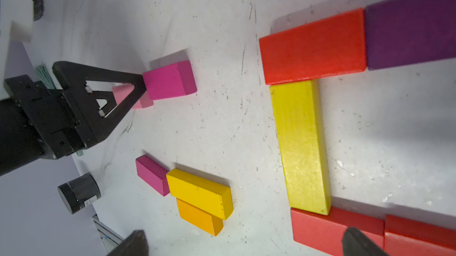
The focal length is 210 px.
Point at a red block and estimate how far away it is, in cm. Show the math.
Position in the image: (314, 45)
Opposite edges: (261, 56), (365, 39)
Size in pixels = sqrt((365 - 261)**2 + (56 - 39)**2) = 105 px
True size ~ 5.8 cm
Distance = focal length * true size / size in pixels = 210 * 5.8 / 105 = 11.6 cm
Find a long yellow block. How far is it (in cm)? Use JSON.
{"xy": [301, 146], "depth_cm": 13.9}
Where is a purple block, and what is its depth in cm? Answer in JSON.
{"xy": [451, 13], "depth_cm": 8.3}
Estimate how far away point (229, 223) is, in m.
0.238
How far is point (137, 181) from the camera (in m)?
0.352
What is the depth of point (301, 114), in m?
0.132
